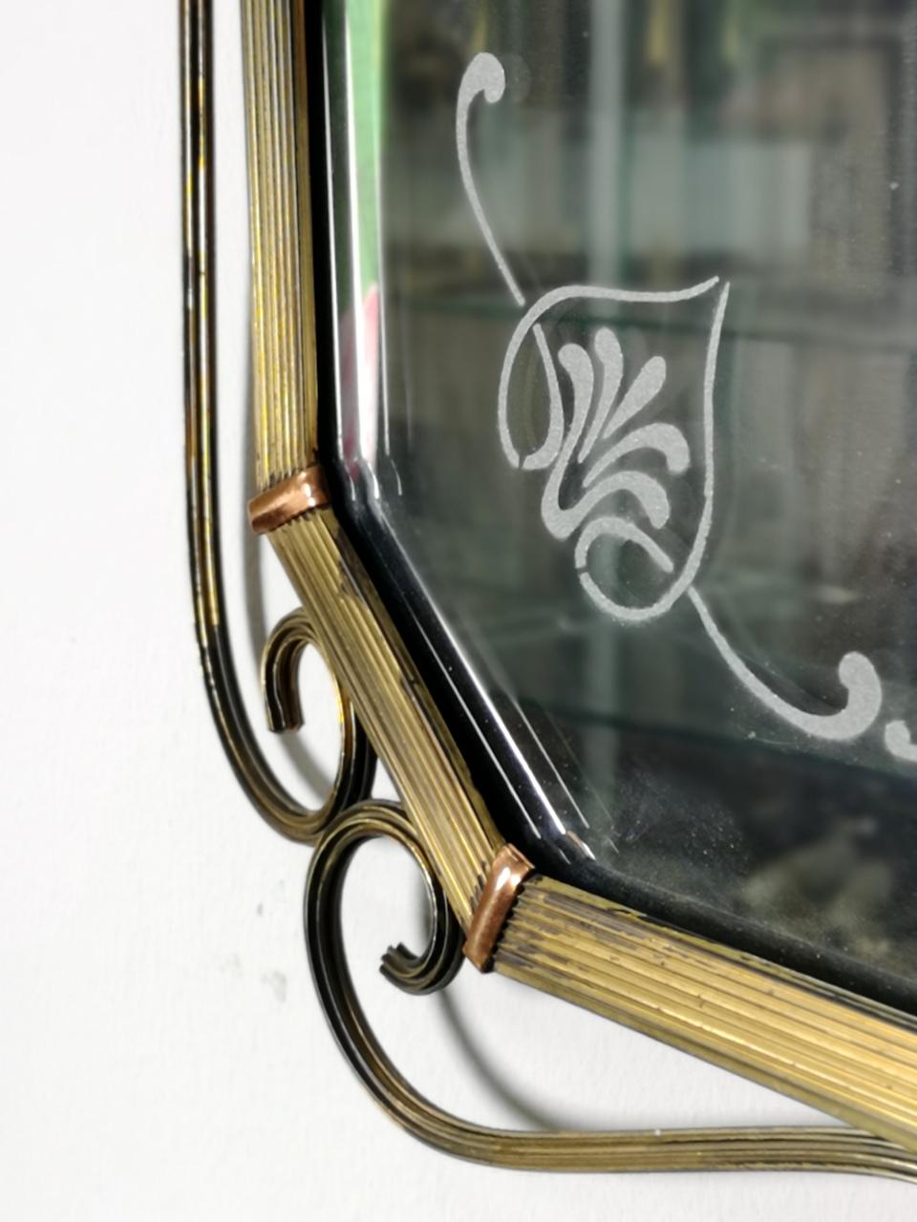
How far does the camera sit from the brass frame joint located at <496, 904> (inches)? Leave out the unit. 13.7
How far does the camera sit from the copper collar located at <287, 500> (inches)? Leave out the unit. 15.3
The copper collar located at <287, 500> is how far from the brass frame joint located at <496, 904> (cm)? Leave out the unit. 9.1
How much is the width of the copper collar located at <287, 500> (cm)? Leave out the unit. 0.7
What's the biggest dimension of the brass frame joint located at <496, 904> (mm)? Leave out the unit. 21
